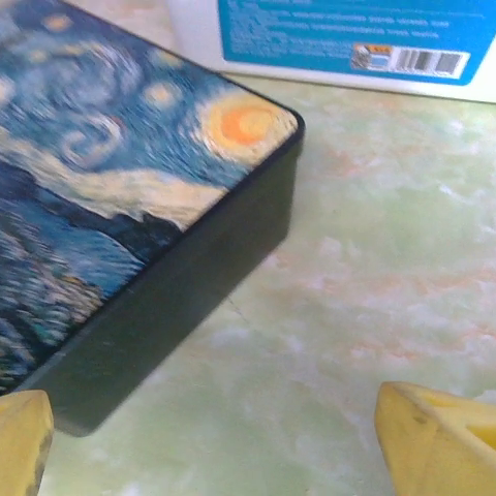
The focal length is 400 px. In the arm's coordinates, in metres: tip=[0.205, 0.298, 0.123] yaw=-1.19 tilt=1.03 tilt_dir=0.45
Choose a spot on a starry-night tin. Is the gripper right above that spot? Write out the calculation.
Starry-night tin: at (80, 188)
Spot straight below the gripper: (242, 461)
Error right in the image ≈ -0.059 m
Error up in the image ≈ 0.099 m
Image right, in the arm's axes = (cos(yaw), sin(yaw)) = (cos(-1.19), sin(-1.19)) = (0.372, -0.928)
Image up, in the arm's axes = (-sin(yaw), cos(yaw)) = (0.928, 0.372)
Move = error right × image right + error up × image up = -0.059 × (0.372, -0.928) + 0.099 × (0.928, 0.372) = (0.070, 0.092) m
New position = tip + move = (0.205, 0.298) + (0.070, 0.092) = (0.275, 0.390) m
Distance to move = √(0.070² + 0.092²) = 0.116 m
Lined up (within 0.02 m)? 0.116 ≥ 0.02, so no
